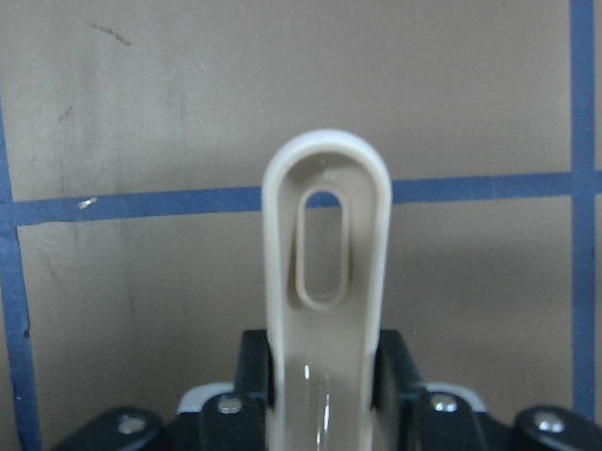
- The surface at (x=239, y=128) is how far from the camera? Tell me briefly.
- Close to 0.215 m.
- The surface at (x=224, y=184) is how far from the camera? Tell me briefly.
- Close to 0.215 m.
- The surface at (x=289, y=381) is how far from the camera? Tell me briefly.
- Close to 0.156 m.
- The surface at (x=270, y=234) is how far from the camera? Tell me briefly.
- Close to 0.135 m.
- The surface at (x=202, y=341) is how far from the camera? Tell me briefly.
- Close to 0.216 m.
